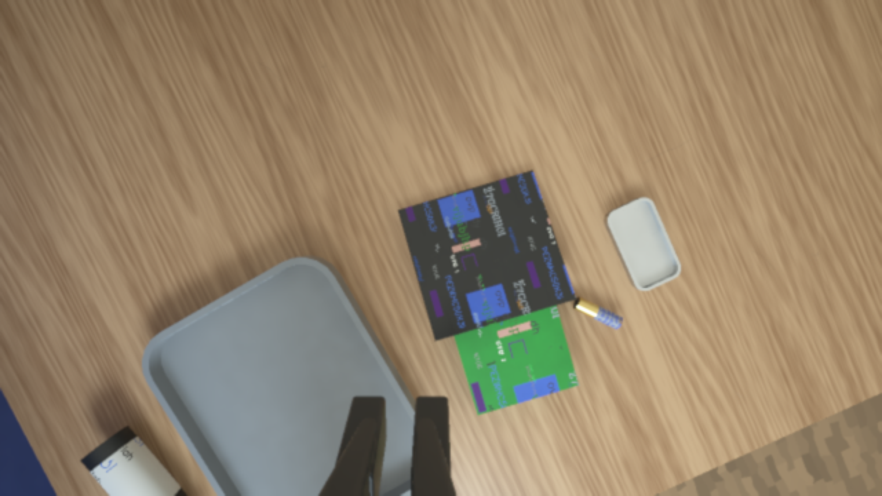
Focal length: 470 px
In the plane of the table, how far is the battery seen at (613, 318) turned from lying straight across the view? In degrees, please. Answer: 26
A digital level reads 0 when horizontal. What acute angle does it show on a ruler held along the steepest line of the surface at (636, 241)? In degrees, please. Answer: 0
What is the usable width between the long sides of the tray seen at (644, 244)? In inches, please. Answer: 1.8
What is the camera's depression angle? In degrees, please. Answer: 87
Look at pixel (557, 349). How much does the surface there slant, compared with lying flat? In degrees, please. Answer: 0
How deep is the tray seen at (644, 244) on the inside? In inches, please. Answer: 0.3
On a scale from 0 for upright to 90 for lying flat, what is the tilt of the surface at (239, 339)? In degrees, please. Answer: 90
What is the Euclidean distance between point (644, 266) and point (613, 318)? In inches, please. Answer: 2.5
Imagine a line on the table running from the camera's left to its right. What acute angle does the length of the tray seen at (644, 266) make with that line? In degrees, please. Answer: 65
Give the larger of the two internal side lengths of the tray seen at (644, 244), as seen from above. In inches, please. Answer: 3.3
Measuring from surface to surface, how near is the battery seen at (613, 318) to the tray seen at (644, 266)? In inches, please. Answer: 1.3
